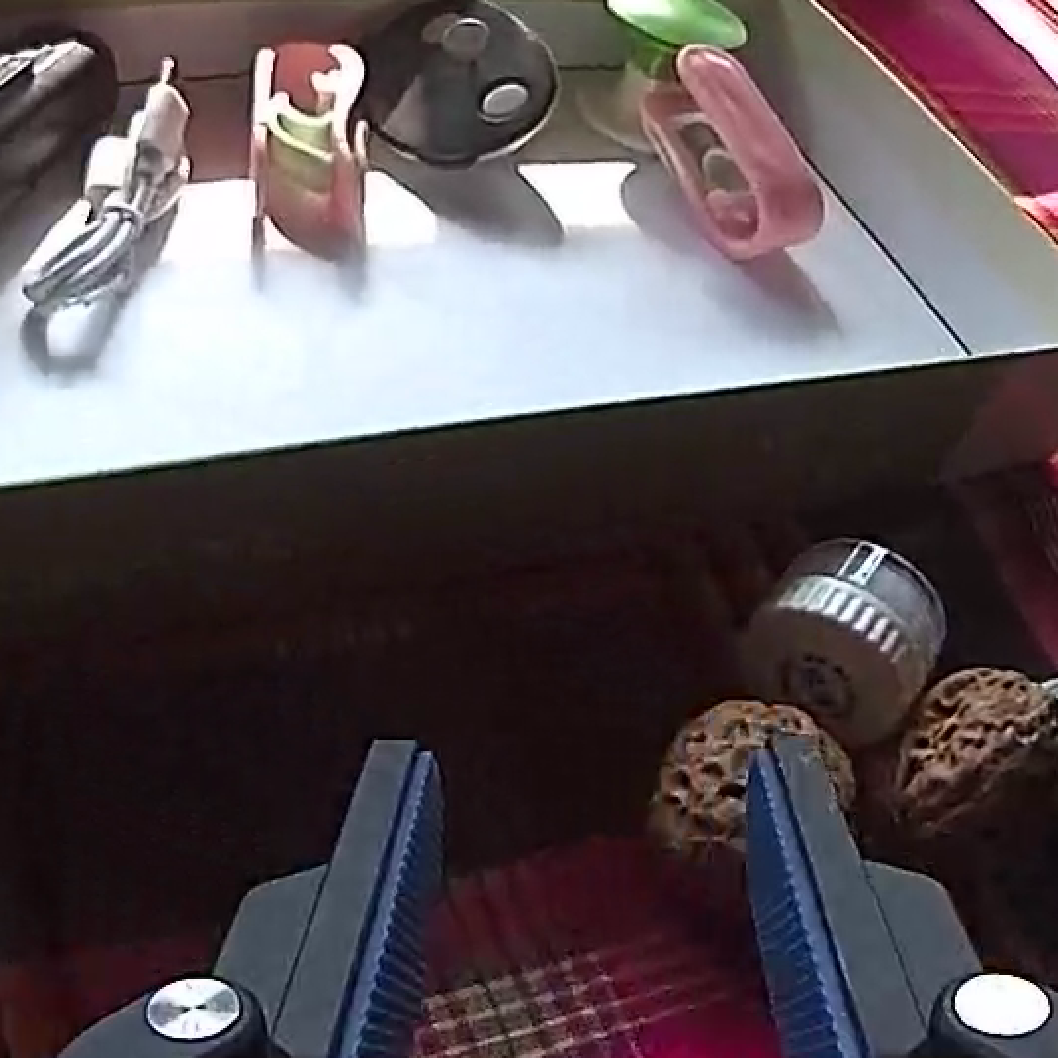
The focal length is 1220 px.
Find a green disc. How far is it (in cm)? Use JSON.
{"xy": [677, 18], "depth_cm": 26.9}
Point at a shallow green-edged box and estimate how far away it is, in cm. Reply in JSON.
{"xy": [370, 440], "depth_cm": 15.1}
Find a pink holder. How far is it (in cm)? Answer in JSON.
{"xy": [742, 153], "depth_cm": 24.9}
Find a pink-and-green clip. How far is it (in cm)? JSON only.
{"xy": [305, 153], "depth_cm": 22.1}
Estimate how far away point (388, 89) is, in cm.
25.2
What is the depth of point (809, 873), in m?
0.097
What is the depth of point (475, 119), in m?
0.248
